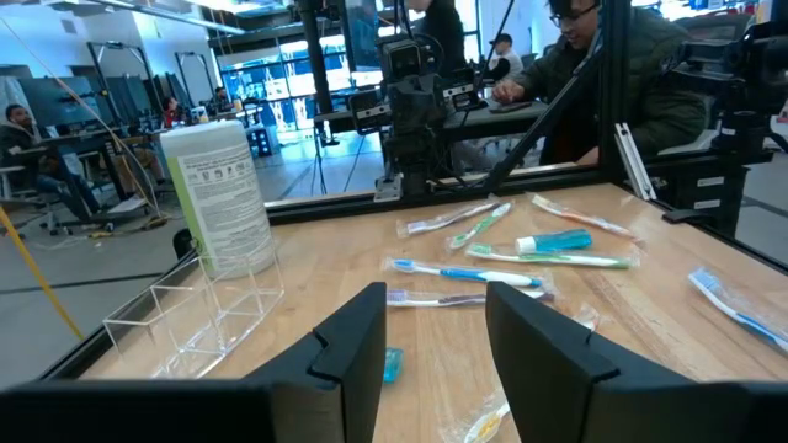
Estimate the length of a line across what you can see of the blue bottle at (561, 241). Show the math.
Physical span ≈ 9.1 cm
Edge pixels: (517, 248), (590, 237)
Span in the image = √((590 - 517)² + (248 - 237)²) = 74 px
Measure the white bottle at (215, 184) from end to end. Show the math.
Physical span ≈ 20.7 cm
Edge pixels: (199, 124), (239, 274)
Span in the image = √((239 - 199)² + (274 - 124)²) = 155 px
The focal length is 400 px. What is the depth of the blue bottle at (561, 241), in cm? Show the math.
Distance from the camera = focal length × physical span / span in the image = 400 × 9.1 / 74 = 49.2 cm
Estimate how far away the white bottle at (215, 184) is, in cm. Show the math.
Distance from the camera = focal length × physical span / span in the image = 400 × 20.7 / 155 = 53.4 cm
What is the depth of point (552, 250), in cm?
49.7
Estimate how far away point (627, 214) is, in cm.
57.5
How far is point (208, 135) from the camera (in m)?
0.503
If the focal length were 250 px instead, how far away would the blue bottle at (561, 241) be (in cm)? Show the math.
Distance from the camera = focal length × physical span / span in the image = 250 × 9.1 / 74 = 30.7 cm
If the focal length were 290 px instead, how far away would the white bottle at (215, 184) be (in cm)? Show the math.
Distance from the camera = focal length × physical span / span in the image = 290 × 20.7 / 155 = 38.7 cm
